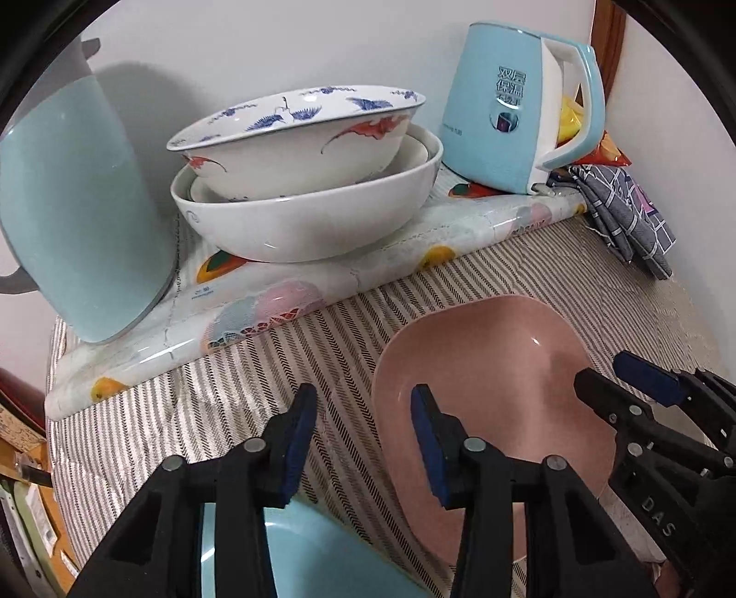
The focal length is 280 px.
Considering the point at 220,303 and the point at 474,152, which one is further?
the point at 474,152

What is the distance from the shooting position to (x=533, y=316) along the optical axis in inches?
6.08

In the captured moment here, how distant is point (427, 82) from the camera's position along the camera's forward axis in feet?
0.82

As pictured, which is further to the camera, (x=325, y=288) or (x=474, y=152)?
(x=474, y=152)

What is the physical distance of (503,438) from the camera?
138 mm

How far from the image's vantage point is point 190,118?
0.18 m

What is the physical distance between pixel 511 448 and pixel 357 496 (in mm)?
91

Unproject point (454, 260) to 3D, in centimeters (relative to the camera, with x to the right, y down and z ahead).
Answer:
(7.3, -4.7, 21.4)

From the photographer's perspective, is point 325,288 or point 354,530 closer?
point 354,530

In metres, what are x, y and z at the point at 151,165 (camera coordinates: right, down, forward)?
(-0.208, -0.151, 0.187)

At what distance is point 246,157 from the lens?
11.0cm

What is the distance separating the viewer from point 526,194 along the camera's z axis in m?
0.26

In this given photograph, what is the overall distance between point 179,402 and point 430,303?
180 millimetres

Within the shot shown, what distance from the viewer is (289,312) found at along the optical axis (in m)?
0.16

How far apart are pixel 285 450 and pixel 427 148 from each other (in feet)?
0.67

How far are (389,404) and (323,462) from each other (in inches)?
1.95

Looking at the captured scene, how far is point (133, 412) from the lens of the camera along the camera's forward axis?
0.14 metres
